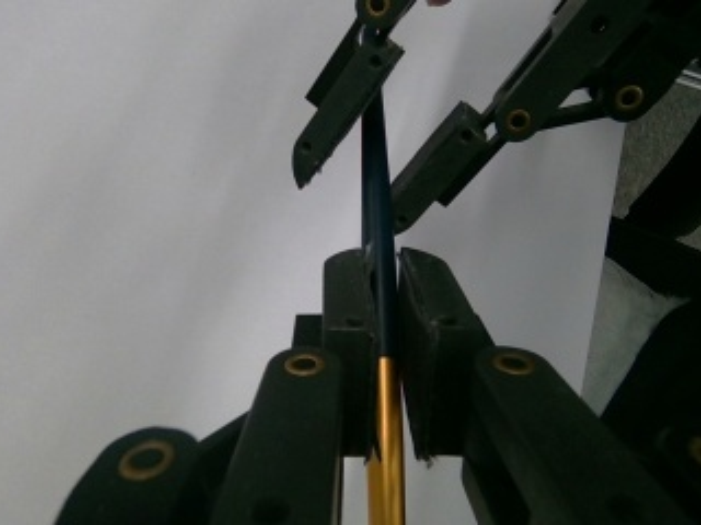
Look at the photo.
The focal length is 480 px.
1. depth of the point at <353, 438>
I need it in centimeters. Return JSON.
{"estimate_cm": 7.8}
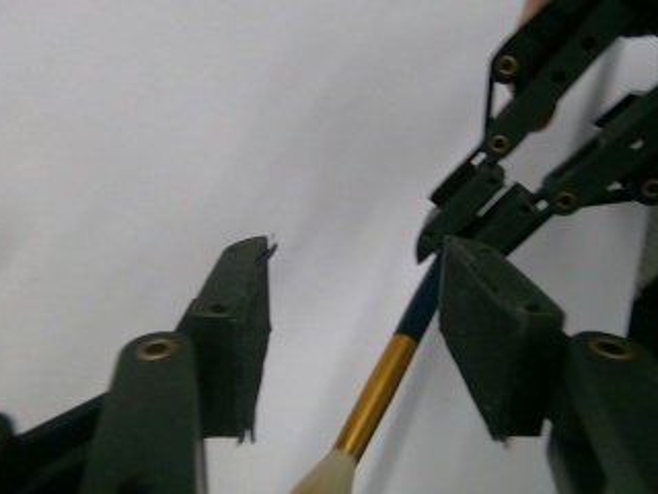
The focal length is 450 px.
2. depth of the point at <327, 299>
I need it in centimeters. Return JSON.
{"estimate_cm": 22.7}
